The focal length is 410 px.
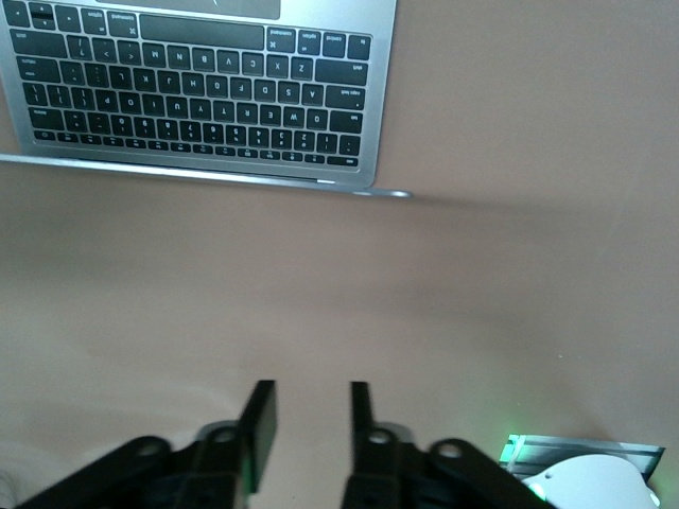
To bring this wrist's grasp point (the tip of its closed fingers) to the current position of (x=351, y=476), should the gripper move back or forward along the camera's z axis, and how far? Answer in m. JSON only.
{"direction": "back", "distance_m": 0.070}

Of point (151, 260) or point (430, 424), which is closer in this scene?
point (151, 260)

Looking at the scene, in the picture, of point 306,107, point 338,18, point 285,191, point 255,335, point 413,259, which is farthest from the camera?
point 255,335

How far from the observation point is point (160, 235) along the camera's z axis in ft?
1.267

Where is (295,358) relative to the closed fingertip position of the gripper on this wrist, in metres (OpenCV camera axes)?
(-0.040, 0.052, 0.284)

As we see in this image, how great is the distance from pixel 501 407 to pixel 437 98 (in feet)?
1.165

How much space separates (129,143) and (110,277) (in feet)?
0.462

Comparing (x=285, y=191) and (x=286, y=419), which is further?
(x=286, y=419)

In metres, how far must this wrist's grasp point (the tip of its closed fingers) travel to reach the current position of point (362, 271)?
0.244

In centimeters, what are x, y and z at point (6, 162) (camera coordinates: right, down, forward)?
(-29.5, -8.2, 35.8)

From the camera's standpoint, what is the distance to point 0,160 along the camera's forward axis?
35.5cm

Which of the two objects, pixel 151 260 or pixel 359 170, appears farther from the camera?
pixel 151 260

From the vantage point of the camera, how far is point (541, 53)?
319mm

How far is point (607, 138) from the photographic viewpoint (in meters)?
0.347

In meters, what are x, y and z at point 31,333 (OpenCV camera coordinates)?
(-0.332, 0.083, 0.435)

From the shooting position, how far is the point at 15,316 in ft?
1.397

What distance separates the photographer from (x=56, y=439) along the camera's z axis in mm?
502

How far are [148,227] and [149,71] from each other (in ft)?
0.451

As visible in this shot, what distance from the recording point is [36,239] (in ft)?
1.275

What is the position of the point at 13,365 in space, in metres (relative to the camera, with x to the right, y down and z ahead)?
(-0.366, 0.122, 0.453)

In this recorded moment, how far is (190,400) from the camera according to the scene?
473 millimetres

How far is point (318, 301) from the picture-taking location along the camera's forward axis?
1.365 feet

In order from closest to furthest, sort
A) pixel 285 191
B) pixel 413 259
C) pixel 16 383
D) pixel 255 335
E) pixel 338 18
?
pixel 338 18 → pixel 285 191 → pixel 413 259 → pixel 255 335 → pixel 16 383

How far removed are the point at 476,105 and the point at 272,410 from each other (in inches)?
11.51

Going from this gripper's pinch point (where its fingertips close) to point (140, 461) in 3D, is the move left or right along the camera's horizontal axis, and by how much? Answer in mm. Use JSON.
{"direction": "left", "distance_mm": 41}

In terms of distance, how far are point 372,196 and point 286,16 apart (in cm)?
15.7
